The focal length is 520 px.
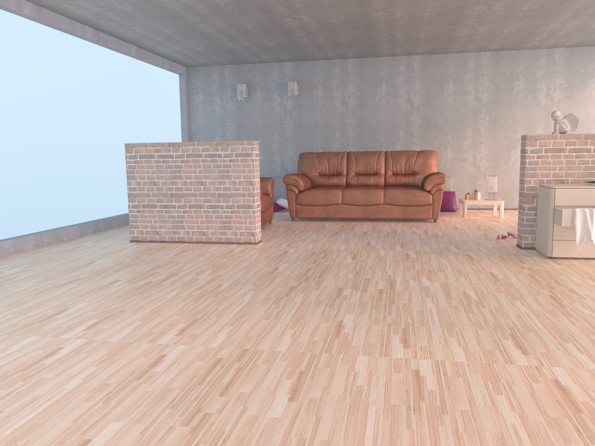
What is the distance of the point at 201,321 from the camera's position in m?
2.82

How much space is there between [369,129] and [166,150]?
4.13 m

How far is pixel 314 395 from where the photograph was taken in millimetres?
1921

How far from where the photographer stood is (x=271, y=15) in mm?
5807

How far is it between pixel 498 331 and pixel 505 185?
20.3 feet

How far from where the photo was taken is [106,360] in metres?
2.28

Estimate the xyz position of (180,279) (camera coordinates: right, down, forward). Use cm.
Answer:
(-86, 42, 380)

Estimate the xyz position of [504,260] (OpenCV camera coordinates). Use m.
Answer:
(1.73, 0.31, 4.32)

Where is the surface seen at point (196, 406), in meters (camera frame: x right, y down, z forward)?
(-0.36, 0.66, 1.85)

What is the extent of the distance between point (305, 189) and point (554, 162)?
341 cm

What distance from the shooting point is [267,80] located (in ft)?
28.6

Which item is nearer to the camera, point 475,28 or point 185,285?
point 185,285

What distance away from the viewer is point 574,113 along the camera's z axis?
25.9 ft

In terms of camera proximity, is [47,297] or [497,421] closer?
[497,421]

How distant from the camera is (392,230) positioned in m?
6.17

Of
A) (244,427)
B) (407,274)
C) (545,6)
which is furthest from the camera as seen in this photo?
(545,6)

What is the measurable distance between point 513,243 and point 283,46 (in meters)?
4.27

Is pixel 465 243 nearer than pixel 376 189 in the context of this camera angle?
Yes

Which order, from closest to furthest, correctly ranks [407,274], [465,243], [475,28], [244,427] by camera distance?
[244,427]
[407,274]
[465,243]
[475,28]

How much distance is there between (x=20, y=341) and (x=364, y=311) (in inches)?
70.7

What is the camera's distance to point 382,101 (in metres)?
8.41

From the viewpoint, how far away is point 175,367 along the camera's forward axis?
2.20 metres

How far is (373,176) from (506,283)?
414 cm
